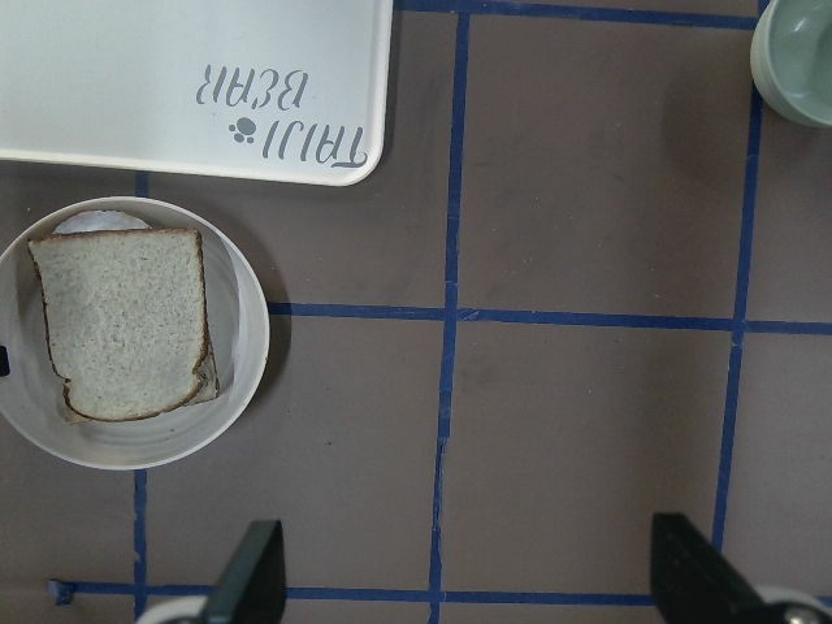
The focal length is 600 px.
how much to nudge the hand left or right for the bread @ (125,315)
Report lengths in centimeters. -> Left by 23.0 cm.
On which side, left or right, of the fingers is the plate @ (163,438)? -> Left.
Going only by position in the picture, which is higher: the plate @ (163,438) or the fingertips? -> The plate @ (163,438).
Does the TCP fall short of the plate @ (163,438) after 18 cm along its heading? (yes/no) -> Yes.
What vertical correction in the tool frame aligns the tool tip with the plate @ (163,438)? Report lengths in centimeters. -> Down by 7.4 cm.
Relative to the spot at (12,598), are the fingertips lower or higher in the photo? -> Higher.
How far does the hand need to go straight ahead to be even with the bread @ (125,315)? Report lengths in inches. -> About 11.4 in.
